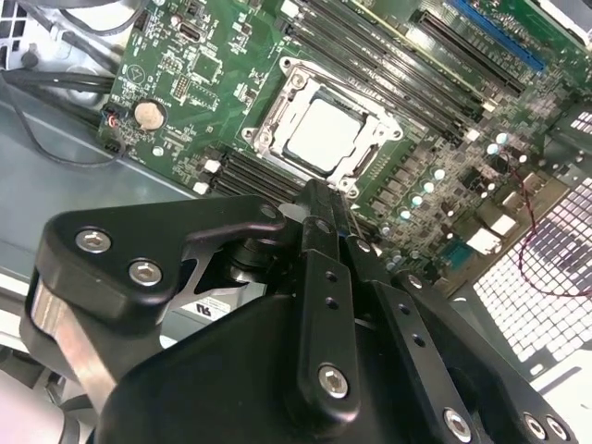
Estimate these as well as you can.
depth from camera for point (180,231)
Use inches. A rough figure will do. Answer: 3 in.
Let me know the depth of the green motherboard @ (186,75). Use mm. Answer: 252 mm.
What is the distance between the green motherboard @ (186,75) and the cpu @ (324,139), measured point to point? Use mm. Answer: 106 mm.
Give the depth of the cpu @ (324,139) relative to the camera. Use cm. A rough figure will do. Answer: 27 cm.
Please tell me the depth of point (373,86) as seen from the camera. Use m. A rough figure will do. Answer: 0.25 m.
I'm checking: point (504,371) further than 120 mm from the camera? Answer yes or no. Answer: No.
